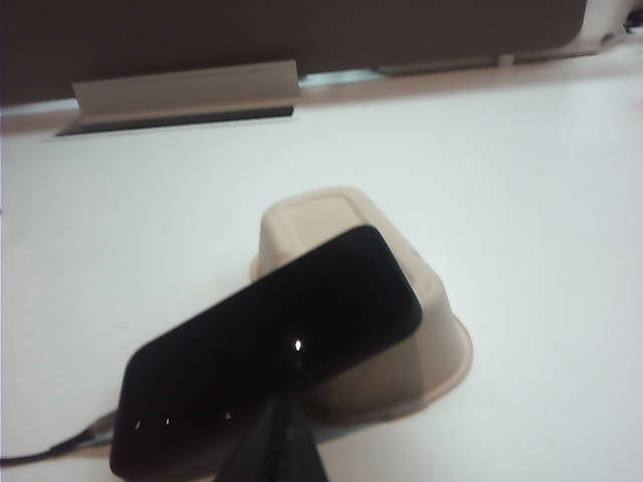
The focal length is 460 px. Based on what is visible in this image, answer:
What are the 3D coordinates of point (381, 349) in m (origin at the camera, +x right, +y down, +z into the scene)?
(0.024, 0.048, 0.200)

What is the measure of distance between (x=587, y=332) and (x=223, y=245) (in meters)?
0.279

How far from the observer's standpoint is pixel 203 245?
1.313ft

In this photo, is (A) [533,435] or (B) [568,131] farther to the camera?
(B) [568,131]

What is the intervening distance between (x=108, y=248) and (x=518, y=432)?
36.0cm

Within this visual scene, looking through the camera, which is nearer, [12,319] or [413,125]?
[12,319]

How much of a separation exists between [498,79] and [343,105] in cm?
23.5

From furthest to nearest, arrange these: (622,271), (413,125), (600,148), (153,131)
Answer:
(153,131)
(413,125)
(600,148)
(622,271)

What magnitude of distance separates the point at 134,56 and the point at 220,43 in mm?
147

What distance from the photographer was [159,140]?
0.644 meters

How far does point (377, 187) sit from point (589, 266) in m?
0.201

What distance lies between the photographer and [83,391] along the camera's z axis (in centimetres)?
28.0

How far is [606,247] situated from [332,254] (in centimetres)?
21.8

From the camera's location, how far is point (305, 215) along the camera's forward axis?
32.3 centimetres

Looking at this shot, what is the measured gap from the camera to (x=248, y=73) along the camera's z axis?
28.28 inches

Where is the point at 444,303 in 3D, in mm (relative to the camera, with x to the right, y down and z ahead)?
(63, 35, 247)

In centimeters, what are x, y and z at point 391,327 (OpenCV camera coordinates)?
(2.8, 3.9, 20.0)

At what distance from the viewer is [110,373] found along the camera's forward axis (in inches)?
11.38

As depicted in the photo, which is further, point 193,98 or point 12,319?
point 193,98

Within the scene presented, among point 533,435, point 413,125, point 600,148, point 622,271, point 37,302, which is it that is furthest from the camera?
point 413,125

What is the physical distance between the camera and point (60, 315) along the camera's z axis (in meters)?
0.342

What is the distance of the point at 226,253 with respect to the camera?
0.385 m

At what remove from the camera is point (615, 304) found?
287 mm
